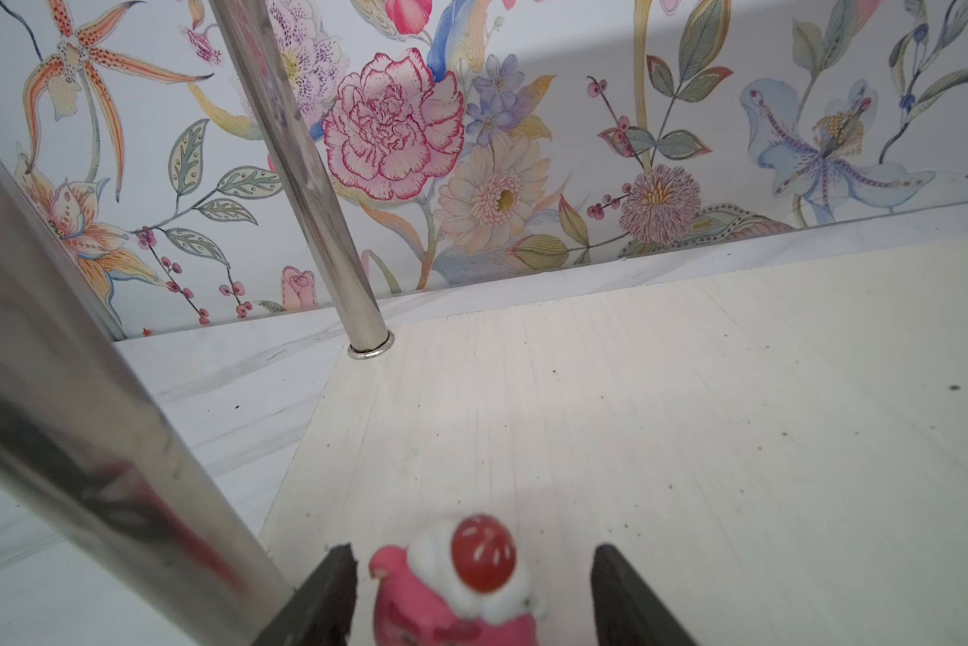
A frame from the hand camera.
* **L/R offset from the fingertips to the chrome leg:** Left 7.5 cm
* **side offset from the fingertips to the red-pink bear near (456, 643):** Left 0.2 cm
* **the chrome leg vertical displacement from end effector boresight, wrist camera:** Up 3.8 cm
